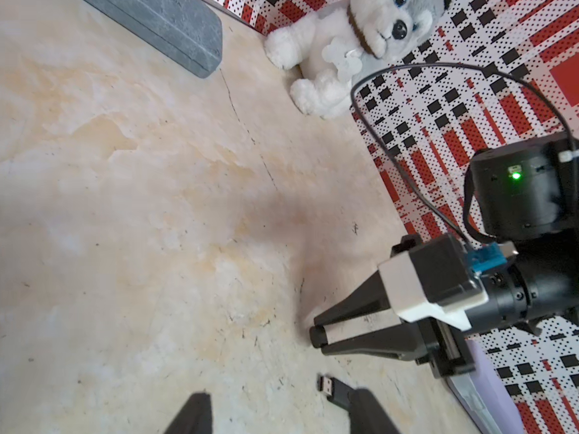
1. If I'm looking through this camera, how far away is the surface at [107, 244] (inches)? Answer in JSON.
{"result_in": 8}
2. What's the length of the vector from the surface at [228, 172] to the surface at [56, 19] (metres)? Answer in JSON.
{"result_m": 0.17}
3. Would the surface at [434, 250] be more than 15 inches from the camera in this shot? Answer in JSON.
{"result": false}
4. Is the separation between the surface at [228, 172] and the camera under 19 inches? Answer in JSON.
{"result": true}
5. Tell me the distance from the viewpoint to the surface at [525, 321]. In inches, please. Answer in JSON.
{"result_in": 10}
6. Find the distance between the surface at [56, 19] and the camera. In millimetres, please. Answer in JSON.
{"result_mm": 237}
